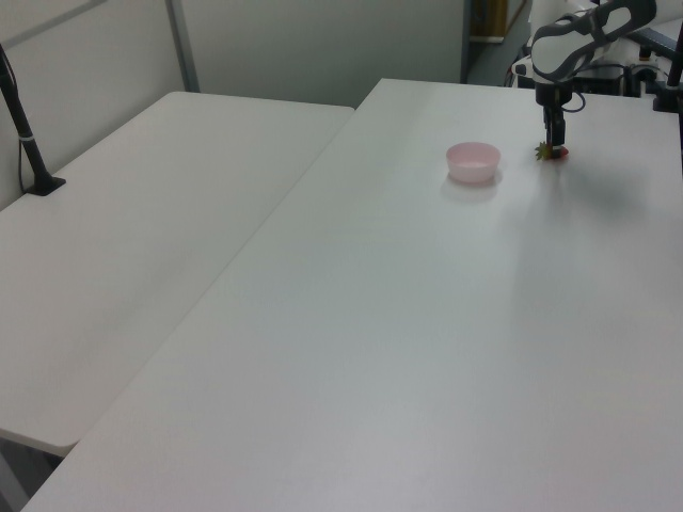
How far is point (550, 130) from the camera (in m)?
1.41
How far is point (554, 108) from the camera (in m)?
1.37
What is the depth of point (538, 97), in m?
1.38
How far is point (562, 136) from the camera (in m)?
1.38
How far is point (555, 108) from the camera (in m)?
1.37
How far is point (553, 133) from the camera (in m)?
1.37
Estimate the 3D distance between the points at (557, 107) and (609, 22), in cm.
29.8
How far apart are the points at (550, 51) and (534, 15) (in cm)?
14.4
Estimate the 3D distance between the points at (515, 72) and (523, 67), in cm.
2.7
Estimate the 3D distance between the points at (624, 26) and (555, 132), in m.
0.33
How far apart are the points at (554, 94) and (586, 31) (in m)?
0.24
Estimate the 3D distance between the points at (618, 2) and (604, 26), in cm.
4.2
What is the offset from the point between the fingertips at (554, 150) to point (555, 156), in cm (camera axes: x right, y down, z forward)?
-1.1, 1.8, -3.9
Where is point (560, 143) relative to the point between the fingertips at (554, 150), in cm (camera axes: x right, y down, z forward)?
-1.2, -0.3, -7.7
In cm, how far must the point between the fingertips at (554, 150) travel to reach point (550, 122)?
8.6
